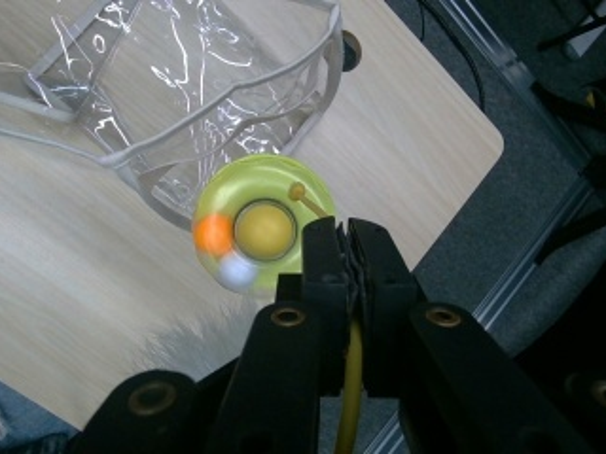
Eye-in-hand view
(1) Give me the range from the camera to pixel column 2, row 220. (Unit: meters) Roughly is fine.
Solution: Depth: 0.4 m.
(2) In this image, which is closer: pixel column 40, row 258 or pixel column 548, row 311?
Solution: Pixel column 40, row 258 is nearer.
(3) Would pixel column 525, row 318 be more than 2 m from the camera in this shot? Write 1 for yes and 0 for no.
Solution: 0
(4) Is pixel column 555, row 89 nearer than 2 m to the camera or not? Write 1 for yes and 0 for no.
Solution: 1
